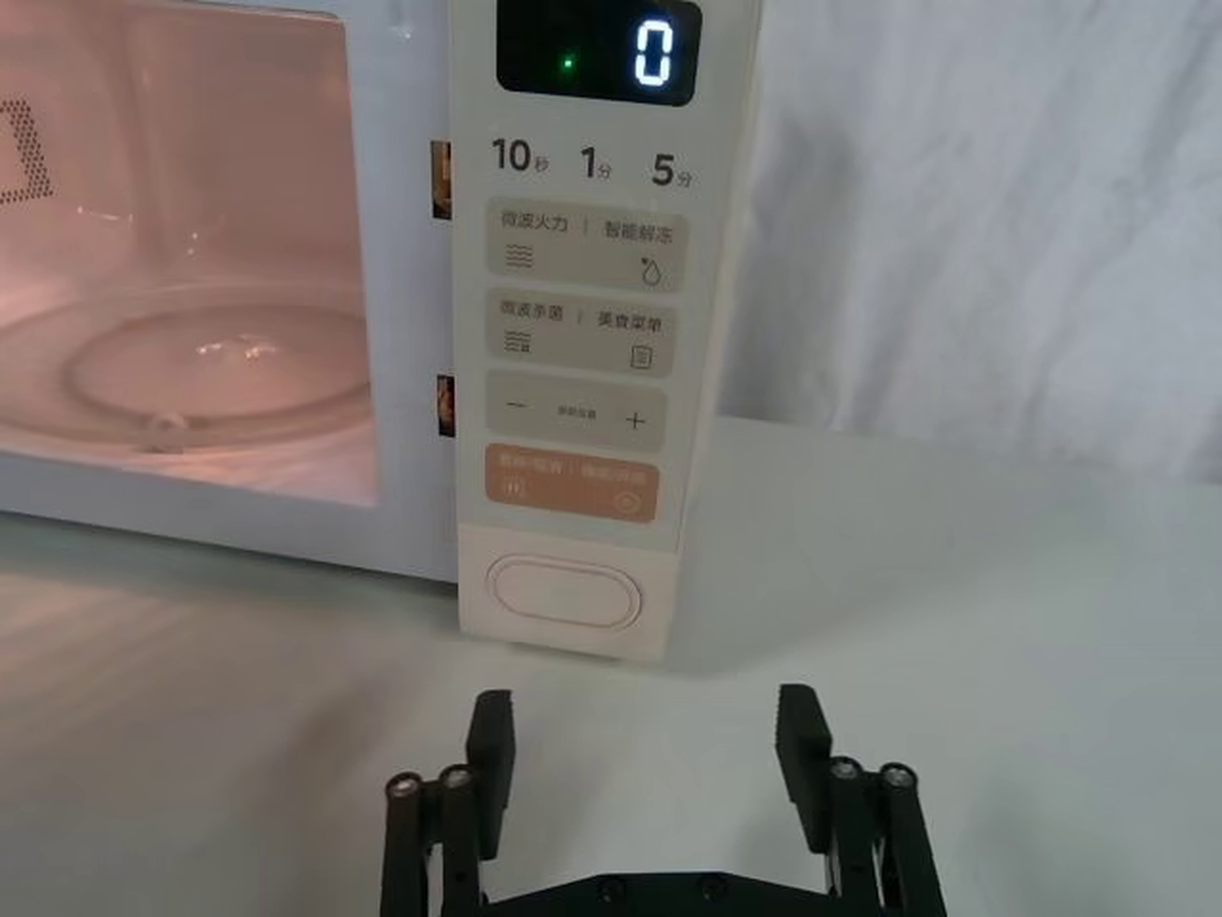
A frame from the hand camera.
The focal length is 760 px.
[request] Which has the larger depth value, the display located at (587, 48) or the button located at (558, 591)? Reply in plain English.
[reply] The button is the farther one.
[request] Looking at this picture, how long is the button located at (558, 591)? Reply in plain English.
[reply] It's about 5.7 centimetres long.
